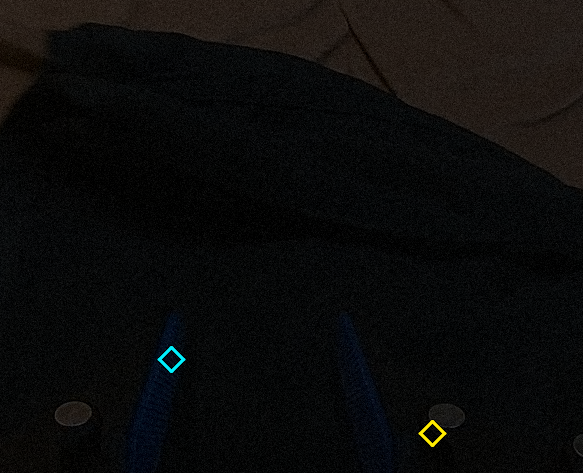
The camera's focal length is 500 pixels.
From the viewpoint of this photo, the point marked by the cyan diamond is 4.1 inches away.
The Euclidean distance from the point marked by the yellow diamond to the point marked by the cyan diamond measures 2.3 inches.
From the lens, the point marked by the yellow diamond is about 2.9 inches away.
